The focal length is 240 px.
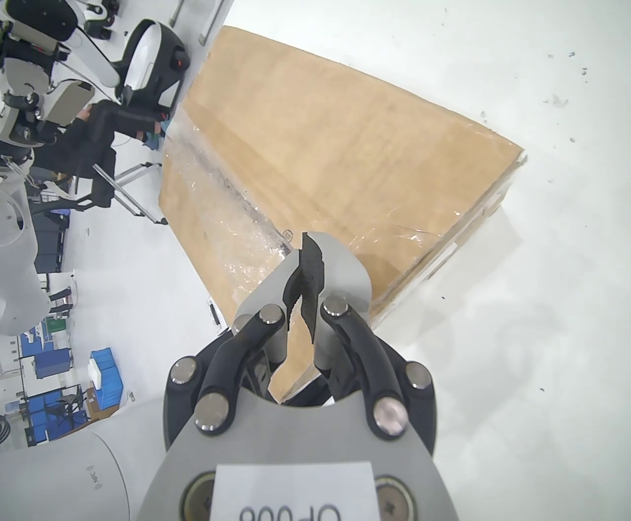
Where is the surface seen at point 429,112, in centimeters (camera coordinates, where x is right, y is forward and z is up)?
(6.7, 12.1, 7.6)

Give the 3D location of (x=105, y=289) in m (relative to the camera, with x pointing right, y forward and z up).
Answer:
(-2.512, 2.928, -0.431)

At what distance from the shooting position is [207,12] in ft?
5.129

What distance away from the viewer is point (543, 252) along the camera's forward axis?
0.209 meters

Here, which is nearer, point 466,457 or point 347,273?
point 347,273

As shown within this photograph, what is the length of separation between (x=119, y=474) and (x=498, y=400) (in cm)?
55.6

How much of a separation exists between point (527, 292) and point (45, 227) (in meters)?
5.989

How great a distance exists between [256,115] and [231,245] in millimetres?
117

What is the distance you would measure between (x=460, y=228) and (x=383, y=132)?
7.0 centimetres

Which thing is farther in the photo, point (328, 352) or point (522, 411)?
point (522, 411)

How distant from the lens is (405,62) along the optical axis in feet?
0.908

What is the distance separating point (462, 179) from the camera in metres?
0.113

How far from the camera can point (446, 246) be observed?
0.131 m

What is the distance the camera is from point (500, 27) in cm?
21.4

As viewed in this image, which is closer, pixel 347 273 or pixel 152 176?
pixel 347 273

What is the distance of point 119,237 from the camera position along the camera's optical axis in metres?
2.571

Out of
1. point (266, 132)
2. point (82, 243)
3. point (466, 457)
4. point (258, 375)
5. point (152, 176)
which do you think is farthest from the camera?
point (82, 243)

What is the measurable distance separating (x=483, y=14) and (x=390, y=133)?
25.4 cm

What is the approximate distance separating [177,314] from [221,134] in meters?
1.933

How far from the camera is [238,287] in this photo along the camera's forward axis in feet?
0.709

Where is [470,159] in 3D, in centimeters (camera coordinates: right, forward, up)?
(8.1, 11.1, 4.7)

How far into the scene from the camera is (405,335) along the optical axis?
295mm

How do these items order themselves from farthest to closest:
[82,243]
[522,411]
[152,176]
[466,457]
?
[82,243], [152,176], [466,457], [522,411]
